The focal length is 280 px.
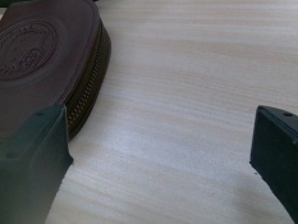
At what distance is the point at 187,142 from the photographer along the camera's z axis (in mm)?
148

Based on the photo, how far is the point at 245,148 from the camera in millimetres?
140

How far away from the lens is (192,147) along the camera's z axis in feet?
0.479

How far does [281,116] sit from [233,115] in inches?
2.42

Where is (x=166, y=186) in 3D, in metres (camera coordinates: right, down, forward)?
(0.009, 0.037, 0.140)

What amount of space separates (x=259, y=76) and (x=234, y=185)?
0.205 ft

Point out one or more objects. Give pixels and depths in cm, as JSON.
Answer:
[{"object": "brown pouch", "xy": [33, 63], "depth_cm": 16.0}]

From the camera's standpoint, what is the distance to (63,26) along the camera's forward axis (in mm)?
170

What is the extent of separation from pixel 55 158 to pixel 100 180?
6.7 centimetres

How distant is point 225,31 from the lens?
176 millimetres

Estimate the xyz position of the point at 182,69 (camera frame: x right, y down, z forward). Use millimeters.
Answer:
(20, -26, 169)

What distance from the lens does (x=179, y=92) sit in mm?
163

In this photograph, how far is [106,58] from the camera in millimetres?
178

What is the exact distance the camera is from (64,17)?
0.174 m

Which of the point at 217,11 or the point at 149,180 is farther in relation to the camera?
the point at 217,11

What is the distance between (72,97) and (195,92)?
0.225 ft

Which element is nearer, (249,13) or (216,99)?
(216,99)
